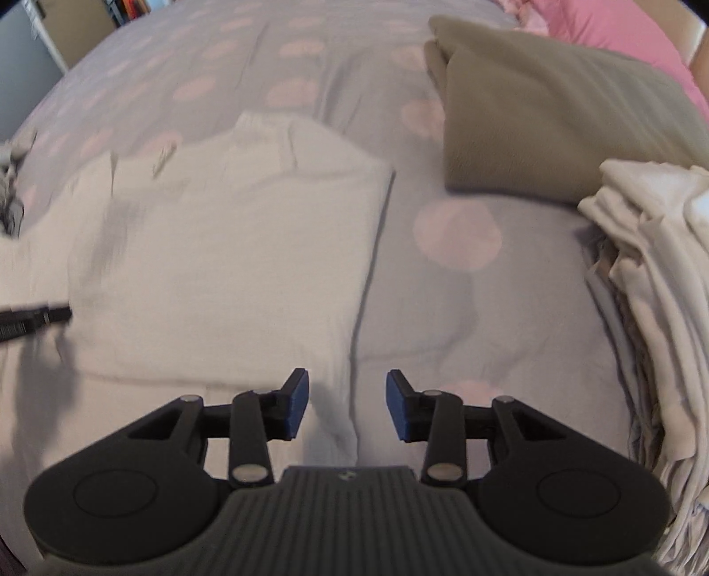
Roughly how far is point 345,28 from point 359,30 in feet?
0.093

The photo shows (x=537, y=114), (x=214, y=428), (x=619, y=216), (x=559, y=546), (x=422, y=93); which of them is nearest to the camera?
(x=559, y=546)

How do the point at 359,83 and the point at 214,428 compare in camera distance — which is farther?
the point at 359,83

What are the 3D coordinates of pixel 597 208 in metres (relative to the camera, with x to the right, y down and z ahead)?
(0.189, -0.069, 0.195)

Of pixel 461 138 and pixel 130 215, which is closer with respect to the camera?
pixel 461 138

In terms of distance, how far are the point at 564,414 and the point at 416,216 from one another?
18.7 cm

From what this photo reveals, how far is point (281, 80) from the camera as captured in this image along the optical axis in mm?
357

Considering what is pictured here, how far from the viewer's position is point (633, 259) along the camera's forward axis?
0.164 m

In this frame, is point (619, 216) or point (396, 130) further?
point (396, 130)

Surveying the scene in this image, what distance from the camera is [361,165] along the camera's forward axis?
26.1 cm

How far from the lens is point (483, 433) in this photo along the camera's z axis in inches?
3.37

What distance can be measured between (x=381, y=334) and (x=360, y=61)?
0.368 m

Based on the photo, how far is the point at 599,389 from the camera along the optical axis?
18.7 centimetres

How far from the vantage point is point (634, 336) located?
17.2 cm

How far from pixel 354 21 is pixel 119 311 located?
1.881 feet

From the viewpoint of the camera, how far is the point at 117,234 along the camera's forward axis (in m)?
0.276

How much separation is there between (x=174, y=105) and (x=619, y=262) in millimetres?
544

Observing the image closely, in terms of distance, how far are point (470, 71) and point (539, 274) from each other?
0.650 feet

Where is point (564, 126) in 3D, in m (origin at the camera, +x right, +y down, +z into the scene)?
(0.191, -0.154, 0.220)

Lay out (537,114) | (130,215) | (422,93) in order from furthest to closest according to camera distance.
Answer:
(422,93), (130,215), (537,114)

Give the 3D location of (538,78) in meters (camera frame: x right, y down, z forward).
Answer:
(0.181, -0.212, 0.228)

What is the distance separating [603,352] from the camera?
0.646 feet

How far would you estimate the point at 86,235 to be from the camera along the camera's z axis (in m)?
0.268
